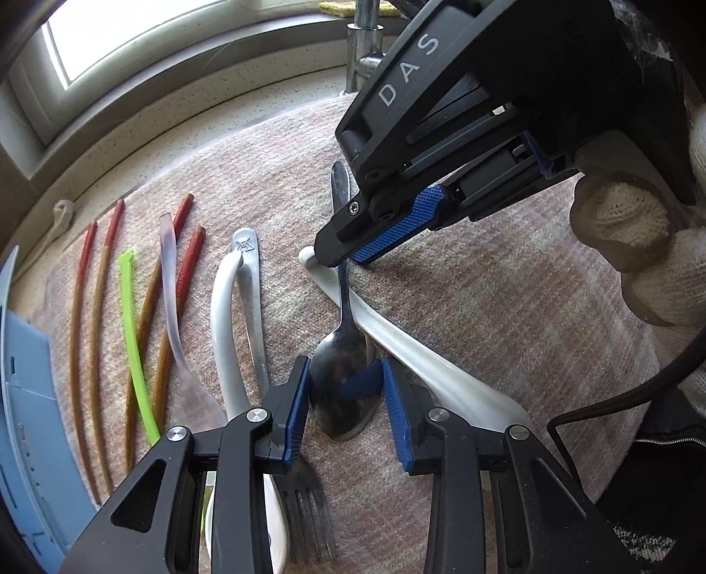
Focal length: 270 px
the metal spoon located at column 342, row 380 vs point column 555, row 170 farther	metal spoon located at column 342, row 380
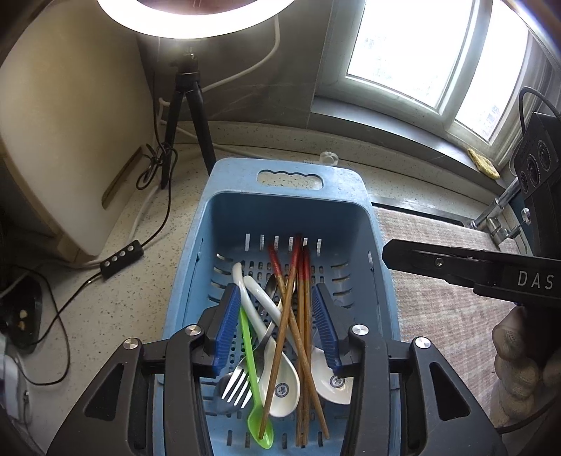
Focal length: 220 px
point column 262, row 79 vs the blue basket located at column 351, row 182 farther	point column 262, row 79
